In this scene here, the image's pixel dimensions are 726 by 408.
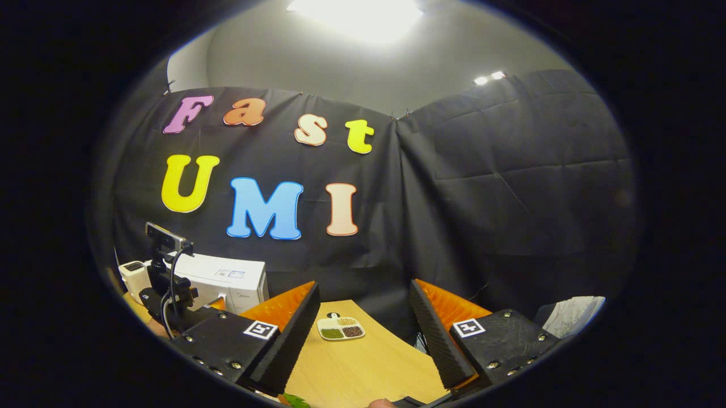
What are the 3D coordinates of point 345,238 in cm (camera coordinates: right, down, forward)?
(-10.2, 18.1, 90.8)

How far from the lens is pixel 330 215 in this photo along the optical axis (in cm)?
89.6

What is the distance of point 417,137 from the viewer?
1.009 metres

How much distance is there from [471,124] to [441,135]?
19.5 cm

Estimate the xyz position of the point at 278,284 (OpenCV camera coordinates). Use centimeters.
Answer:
(-40.0, 40.3, 70.1)

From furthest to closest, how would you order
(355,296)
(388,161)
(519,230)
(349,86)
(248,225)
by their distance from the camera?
(349,86), (388,161), (355,296), (248,225), (519,230)

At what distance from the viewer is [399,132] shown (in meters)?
1.160

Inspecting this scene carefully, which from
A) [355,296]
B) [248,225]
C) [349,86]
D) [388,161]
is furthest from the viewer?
[349,86]

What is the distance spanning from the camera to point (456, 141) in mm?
773

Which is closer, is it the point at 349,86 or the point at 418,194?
the point at 418,194

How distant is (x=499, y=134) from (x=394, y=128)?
785 millimetres

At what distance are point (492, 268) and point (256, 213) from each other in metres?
1.058

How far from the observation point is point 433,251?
0.818m

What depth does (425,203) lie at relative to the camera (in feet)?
3.002

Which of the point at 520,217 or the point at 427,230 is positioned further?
the point at 427,230

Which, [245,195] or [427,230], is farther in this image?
[427,230]

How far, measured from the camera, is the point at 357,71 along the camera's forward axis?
4.690 ft

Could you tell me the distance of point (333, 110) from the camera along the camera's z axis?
1001 mm

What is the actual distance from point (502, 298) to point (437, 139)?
96.2 centimetres

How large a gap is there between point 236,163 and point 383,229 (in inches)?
34.09

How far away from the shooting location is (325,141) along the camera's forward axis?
94.1 cm

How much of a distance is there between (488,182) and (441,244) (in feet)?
1.295

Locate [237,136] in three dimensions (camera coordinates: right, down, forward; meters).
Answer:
(-0.647, -0.407, 0.682)
